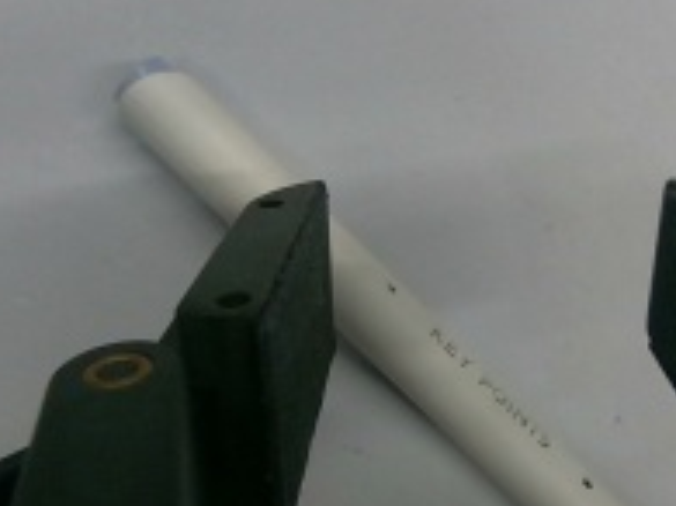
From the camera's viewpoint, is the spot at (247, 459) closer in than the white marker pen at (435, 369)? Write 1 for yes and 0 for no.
1
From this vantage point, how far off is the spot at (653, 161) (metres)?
Its depth is about 0.146 metres.
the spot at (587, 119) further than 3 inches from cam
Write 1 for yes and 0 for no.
1
